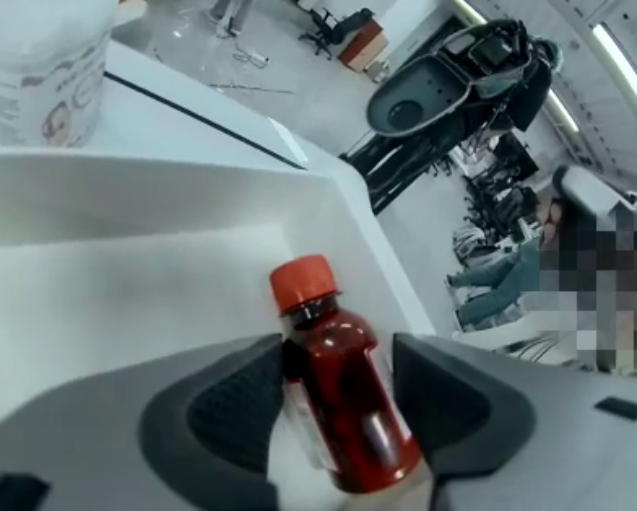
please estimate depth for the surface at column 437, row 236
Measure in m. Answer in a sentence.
The surface at column 437, row 236 sits 2.7m from the camera.
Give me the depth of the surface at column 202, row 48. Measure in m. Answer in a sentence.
From the lens, the surface at column 202, row 48 is about 1.4m away.
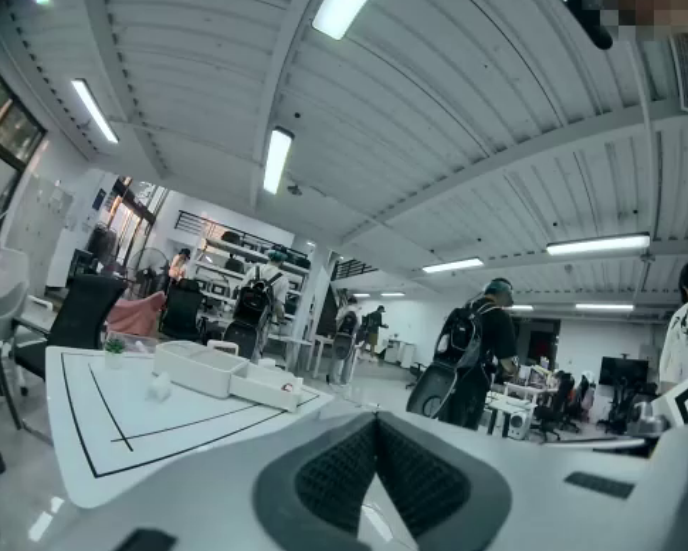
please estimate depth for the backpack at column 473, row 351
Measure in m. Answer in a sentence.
The backpack at column 473, row 351 sits 1.2m from the camera.
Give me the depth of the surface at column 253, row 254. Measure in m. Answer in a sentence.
From the lens, the surface at column 253, row 254 is about 3.5m away.
